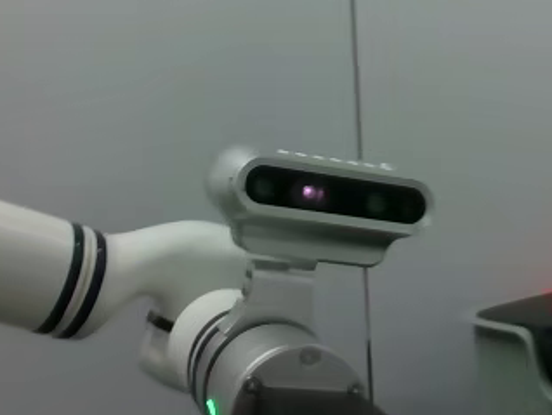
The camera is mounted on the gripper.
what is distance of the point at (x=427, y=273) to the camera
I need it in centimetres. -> 76.0 cm.
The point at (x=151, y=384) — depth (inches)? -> 29.5 in.
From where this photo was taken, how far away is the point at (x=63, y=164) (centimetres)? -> 73.8 cm.
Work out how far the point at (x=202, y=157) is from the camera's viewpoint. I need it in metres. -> 0.742 m.
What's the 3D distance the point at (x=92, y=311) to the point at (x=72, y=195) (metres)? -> 0.267 m.
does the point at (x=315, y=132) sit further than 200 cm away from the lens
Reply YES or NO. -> NO.
